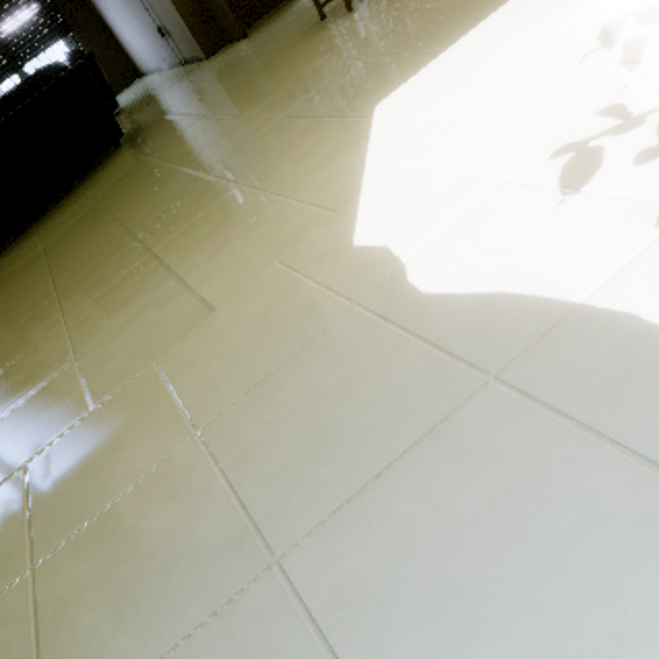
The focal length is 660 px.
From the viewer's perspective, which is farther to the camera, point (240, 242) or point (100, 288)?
point (100, 288)

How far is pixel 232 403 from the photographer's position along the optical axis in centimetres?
158

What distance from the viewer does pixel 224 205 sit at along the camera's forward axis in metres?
2.88

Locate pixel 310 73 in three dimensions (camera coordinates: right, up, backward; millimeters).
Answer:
(-132, 1493, -3974)

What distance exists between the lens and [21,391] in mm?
2433

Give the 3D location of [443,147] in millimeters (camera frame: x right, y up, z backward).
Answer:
(337, 554, -2113)

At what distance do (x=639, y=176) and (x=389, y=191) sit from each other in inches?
30.5

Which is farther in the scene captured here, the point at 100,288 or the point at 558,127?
the point at 100,288

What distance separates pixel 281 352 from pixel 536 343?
0.65m

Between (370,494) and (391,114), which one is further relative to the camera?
(391,114)

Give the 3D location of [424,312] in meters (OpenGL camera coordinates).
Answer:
(0.20, 0.03, -1.47)

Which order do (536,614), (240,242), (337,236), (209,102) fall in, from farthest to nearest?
1. (209,102)
2. (240,242)
3. (337,236)
4. (536,614)

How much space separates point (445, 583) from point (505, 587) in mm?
85

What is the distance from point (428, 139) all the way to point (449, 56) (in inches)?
29.7

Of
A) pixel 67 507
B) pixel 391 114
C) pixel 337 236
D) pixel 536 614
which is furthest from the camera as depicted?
pixel 391 114

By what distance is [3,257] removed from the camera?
4964 millimetres

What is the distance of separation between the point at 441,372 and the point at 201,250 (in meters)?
1.53

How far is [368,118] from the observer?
2.73m

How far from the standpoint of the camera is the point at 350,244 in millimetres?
1926

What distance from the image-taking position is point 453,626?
873mm

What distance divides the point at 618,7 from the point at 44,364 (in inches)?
92.9

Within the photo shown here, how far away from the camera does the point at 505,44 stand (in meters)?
2.54

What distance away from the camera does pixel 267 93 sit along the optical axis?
4206 millimetres
